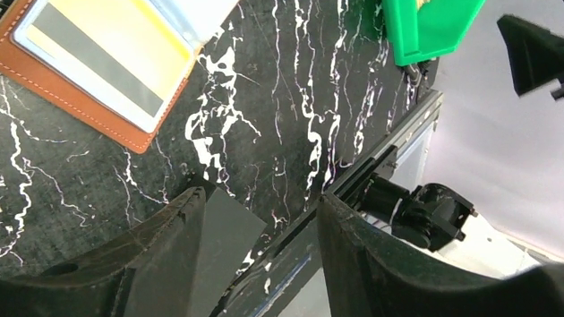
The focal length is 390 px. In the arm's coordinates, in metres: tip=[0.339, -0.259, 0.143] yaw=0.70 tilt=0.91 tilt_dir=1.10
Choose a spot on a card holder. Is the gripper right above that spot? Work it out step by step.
Card holder: pixel (7, 55)
Going straight down, the gripper lands at: (99, 107)
Gap right in the picture ≈ -0.035 m
Gap up in the picture ≈ 0.039 m
Picture right, in the arm's axes = (cos(yaw), sin(yaw)) = (cos(0.70), sin(0.70)) = (0.765, 0.644)
Picture up, in the arm's axes = (-sin(yaw), cos(yaw)) = (-0.644, 0.765)
Move = gap right · picture right + gap up · picture up = -0.035 · (0.765, 0.644) + 0.039 · (-0.644, 0.765) = (-0.052, 0.007) m
Goal = tip + move = (0.339, -0.259) + (-0.052, 0.007) = (0.287, -0.252) m
Length of the move = √((-0.052)² + 0.007²) = 0.052 m
Lined up (within 0.02 m)? 0.052 ≥ 0.02, so no
